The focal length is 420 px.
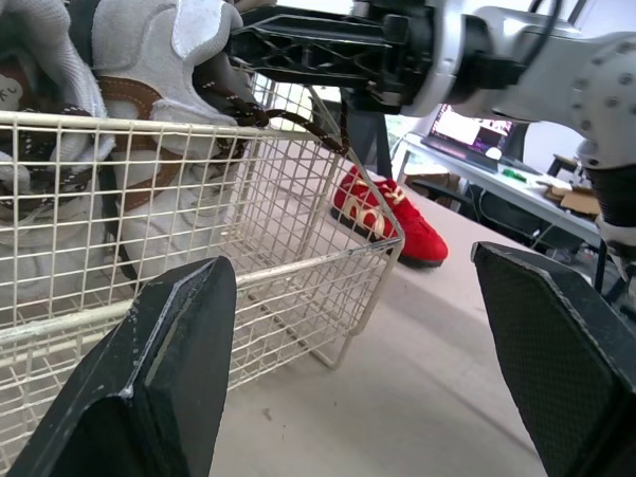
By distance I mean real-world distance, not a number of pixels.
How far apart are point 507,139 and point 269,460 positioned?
1646 millimetres

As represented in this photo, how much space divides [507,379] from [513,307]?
0.051 feet

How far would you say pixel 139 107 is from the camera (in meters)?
0.18

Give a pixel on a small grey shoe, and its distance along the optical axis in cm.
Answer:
[20,29], 13.8 cm

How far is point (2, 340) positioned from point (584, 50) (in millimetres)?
278

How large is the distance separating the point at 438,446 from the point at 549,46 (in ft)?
0.76

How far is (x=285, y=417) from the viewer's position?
0.23 metres

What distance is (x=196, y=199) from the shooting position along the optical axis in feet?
0.71

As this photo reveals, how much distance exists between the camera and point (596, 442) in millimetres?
61

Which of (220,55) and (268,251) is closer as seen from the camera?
(220,55)

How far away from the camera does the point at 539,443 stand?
7.3 cm

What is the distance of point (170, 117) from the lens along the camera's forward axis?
0.18m

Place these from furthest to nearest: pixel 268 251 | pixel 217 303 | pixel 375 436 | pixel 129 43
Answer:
1. pixel 268 251
2. pixel 375 436
3. pixel 129 43
4. pixel 217 303

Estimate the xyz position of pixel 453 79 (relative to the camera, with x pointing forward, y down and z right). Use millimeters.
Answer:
(216, -82, 70)

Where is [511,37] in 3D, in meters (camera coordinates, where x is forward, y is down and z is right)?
(0.223, -0.107, 0.103)

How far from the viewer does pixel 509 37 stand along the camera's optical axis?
0.731ft

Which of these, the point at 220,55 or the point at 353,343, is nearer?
the point at 220,55

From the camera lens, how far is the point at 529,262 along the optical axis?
7.9cm
